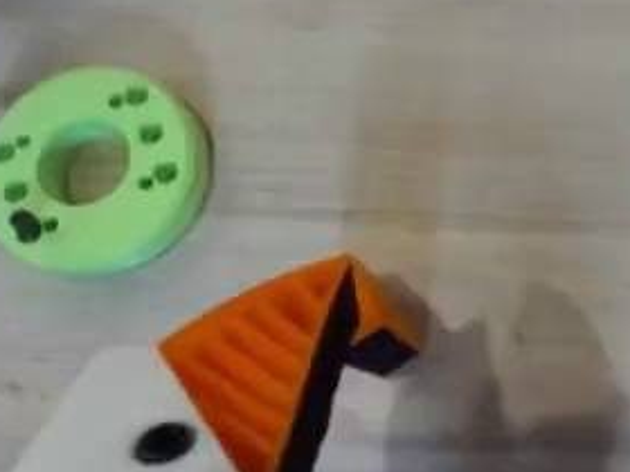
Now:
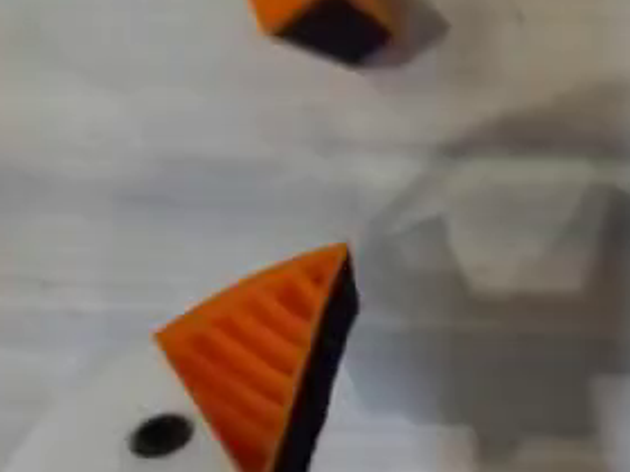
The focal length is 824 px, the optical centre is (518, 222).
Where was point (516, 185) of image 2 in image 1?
out of view
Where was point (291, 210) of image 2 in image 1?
out of view
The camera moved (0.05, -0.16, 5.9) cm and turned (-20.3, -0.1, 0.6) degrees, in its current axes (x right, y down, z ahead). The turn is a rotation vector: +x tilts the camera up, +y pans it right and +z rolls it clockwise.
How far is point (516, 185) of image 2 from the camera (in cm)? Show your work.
Same point in image 1: out of view, so can't triangulate
Estimated depth: about 27.6 cm
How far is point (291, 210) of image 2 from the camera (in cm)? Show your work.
Same point in image 1: out of view, so can't triangulate
Estimated depth: about 27.8 cm
